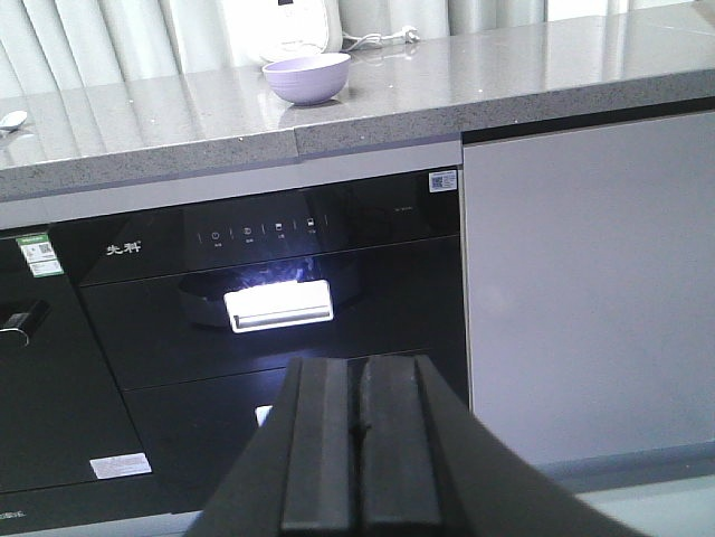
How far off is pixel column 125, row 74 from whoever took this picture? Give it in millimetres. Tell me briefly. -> I'd say 1337 mm.
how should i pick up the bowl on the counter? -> grip it gently by the rim
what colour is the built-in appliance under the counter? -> the built-in appliance is black.
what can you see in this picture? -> there's a speckled stone counter with a bowl, a white appliance, a power cord and a spoon on it, and a black built-in appliance and a grey panel below.
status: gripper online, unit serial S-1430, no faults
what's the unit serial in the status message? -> S-1430
